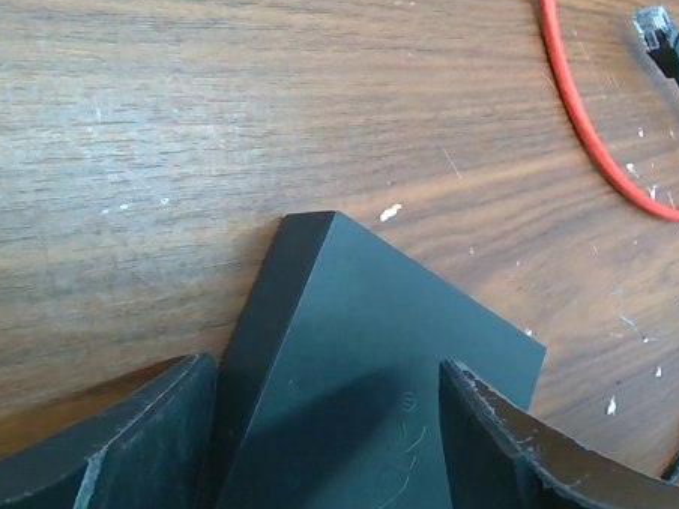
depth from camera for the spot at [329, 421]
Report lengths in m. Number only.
0.140

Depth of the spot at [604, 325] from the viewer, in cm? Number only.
26.4

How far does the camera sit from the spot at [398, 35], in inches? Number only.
7.5

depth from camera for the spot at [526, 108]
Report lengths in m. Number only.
0.229

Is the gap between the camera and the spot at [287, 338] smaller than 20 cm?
Yes

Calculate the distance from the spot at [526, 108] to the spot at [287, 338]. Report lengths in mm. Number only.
149

